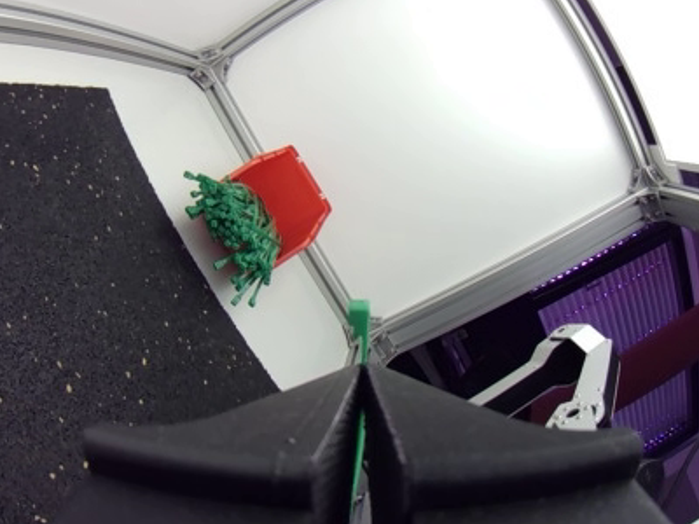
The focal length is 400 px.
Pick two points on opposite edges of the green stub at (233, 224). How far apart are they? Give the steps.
True size ≈ 14.8 cm
Edge pixels: (210, 178), (264, 286)
Size in pixels = √((264 - 210)² + (286 - 178)²) = 121 px
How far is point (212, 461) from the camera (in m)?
0.039
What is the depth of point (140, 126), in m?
0.485
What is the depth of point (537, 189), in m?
0.765
